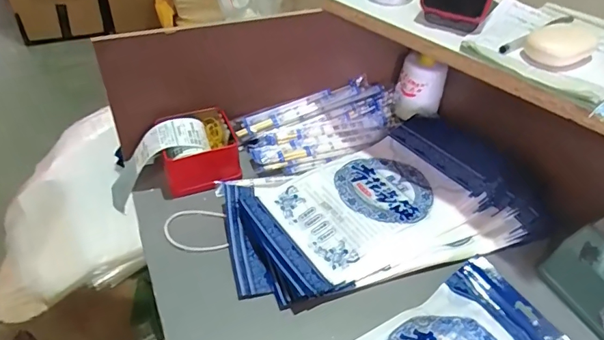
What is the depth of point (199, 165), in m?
0.575
